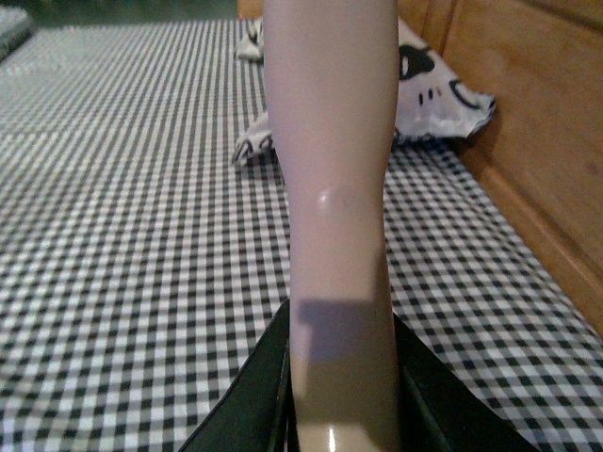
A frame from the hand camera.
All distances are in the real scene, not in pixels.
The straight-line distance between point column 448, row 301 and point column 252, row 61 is 82 cm.
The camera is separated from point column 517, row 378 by 36 cm.
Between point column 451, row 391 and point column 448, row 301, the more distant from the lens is point column 448, row 301.
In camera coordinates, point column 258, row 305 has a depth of 43 cm.
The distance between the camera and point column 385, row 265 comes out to 8 cm.
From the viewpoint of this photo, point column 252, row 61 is 98 cm away.
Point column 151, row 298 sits 43 cm from the camera.
